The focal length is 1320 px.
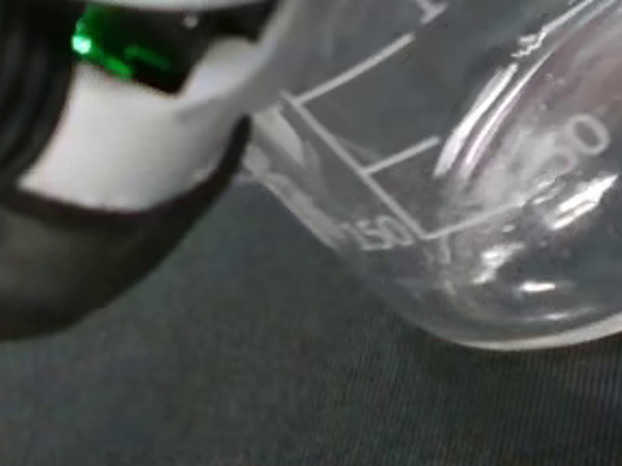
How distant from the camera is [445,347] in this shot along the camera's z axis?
0.147m

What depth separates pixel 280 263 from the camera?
0.564ft

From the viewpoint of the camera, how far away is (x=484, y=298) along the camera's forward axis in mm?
143

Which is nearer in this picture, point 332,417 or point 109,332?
point 332,417

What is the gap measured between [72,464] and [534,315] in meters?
0.064

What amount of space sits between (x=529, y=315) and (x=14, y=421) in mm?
78

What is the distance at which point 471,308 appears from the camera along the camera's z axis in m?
0.143

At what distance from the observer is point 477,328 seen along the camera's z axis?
0.469 feet

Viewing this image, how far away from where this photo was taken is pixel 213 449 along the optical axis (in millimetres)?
156

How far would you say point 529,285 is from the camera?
141mm

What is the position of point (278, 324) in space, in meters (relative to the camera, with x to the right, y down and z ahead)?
(-0.004, 0.011, 0.164)

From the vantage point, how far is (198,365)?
168 millimetres

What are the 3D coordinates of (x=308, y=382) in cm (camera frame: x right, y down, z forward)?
(0.0, 1.8, 15.5)

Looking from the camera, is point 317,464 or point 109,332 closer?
point 317,464

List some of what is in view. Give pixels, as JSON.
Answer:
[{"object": "beaker", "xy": [599, 165]}]
